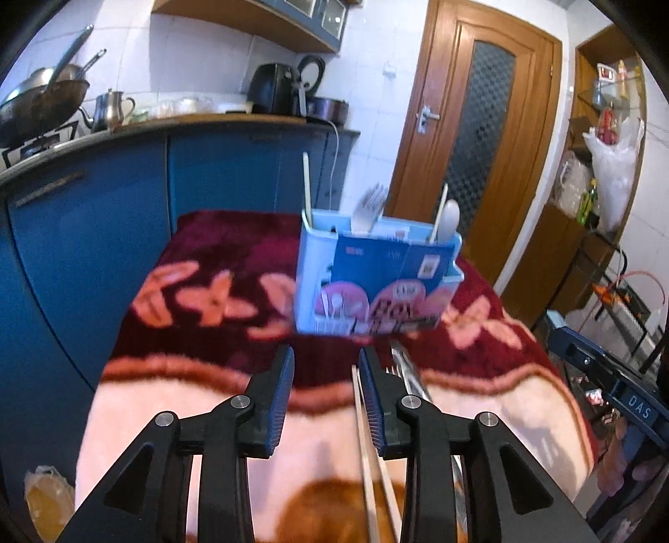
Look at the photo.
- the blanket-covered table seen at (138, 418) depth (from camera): 0.149 metres
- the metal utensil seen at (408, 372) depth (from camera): 0.244 metres
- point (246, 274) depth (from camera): 0.334 metres
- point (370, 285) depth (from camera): 0.238 metres
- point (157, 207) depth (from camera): 0.471 metres
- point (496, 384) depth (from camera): 0.241 metres
